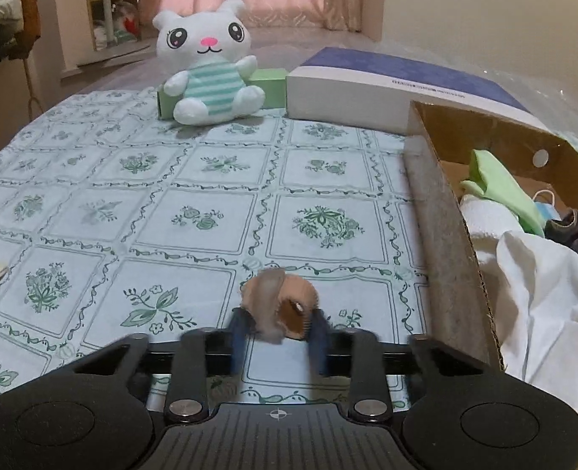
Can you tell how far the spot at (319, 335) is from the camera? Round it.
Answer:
It's 10 cm away.
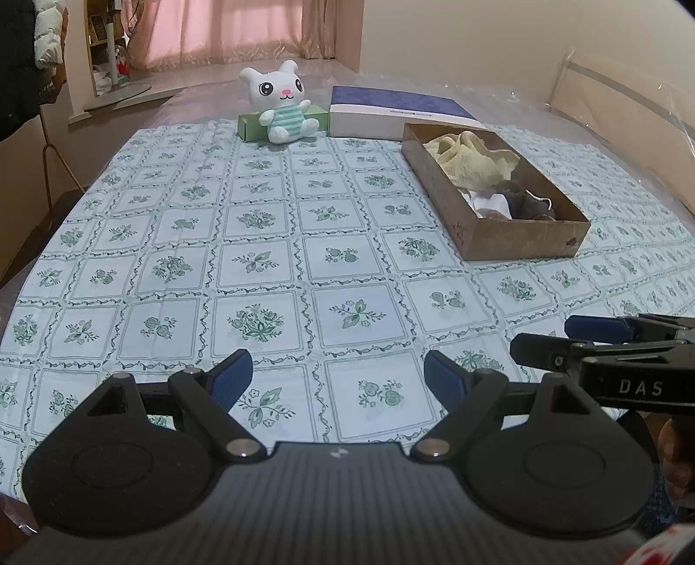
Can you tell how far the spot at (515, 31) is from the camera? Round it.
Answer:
It's 116 cm away.
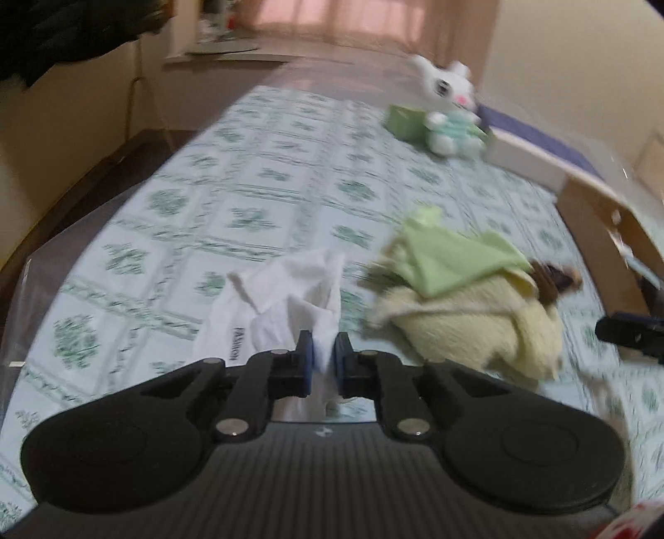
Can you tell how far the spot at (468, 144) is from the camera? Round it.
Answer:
It's 48 cm away.
